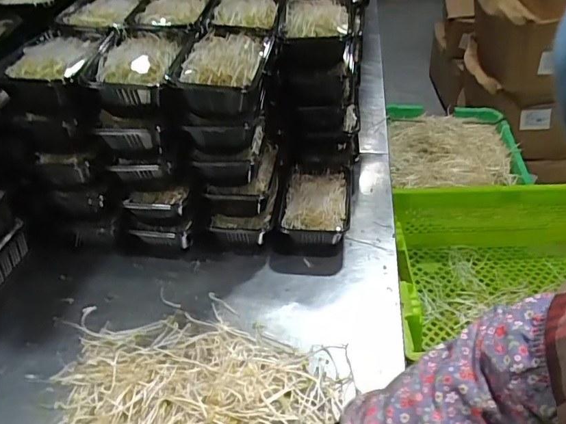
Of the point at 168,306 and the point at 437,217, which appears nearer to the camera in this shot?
the point at 168,306

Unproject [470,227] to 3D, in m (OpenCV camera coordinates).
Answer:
(0.449, 0.037, 1.109)

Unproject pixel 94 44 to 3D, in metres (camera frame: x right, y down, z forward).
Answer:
(-0.279, -0.250, 0.727)

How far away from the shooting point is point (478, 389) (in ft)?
1.350

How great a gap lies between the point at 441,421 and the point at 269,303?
0.375 meters

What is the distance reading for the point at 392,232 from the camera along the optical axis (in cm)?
85.7

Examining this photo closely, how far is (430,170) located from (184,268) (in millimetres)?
839

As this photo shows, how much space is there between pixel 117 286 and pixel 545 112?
1.641m

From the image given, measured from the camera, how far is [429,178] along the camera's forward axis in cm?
135.2

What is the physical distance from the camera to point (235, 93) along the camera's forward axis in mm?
624

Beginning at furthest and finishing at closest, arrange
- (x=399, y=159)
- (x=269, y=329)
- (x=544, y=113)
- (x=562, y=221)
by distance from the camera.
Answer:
(x=544, y=113), (x=399, y=159), (x=562, y=221), (x=269, y=329)

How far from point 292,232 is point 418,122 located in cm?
95.3

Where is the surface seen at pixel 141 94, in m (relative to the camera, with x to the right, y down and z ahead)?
(-0.191, -0.159, 0.656)

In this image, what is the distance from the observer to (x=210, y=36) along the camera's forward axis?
2.365ft

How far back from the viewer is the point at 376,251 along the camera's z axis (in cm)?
82.8

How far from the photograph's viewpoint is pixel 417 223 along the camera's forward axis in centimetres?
109.6

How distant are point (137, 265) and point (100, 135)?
0.804ft

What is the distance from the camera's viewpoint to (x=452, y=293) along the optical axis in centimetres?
104.0

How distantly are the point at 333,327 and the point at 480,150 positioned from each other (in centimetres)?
96.2

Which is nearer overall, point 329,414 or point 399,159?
point 329,414

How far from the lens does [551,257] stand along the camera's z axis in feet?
3.604

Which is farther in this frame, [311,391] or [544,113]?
[544,113]

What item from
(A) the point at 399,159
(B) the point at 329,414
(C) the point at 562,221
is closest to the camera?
(B) the point at 329,414
